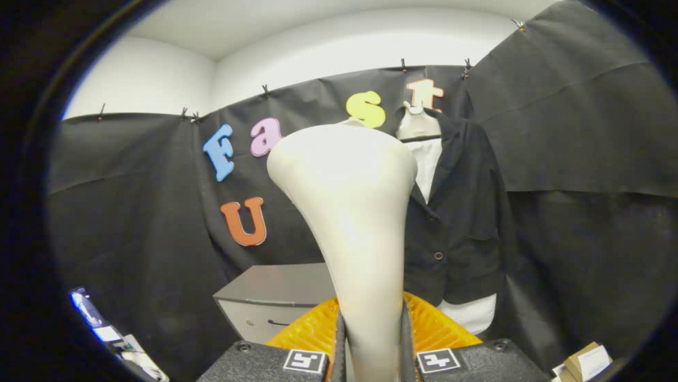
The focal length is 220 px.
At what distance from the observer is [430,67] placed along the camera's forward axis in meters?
0.971

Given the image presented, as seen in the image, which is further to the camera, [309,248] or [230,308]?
[309,248]

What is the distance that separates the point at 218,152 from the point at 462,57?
157.1cm

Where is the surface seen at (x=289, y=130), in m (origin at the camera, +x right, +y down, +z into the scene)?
(-0.260, -0.347, 1.067)

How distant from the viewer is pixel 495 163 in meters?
0.494

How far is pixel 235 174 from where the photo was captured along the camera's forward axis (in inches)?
44.01

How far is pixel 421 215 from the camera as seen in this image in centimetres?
54.2

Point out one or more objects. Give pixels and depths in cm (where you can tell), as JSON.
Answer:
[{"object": "dark jacket", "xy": [460, 222], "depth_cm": 50.8}, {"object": "grey cabinet", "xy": [275, 295], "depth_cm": 58.8}, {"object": "white mannequin torso", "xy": [418, 126], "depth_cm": 57.9}, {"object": "cream-white garment steamer", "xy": [351, 195]}]

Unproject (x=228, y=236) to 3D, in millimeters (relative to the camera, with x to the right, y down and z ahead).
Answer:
(-659, 284, 1151)

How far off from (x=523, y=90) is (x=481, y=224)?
0.651m

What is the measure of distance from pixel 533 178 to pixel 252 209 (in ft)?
4.322

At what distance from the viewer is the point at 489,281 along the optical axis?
1.538 ft

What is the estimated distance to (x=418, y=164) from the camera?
0.567 metres

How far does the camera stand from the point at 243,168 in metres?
1.110

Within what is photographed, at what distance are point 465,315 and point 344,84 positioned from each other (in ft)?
4.070

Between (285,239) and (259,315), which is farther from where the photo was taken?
(285,239)

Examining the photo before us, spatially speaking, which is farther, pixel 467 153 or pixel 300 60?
pixel 300 60

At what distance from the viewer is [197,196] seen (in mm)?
1086
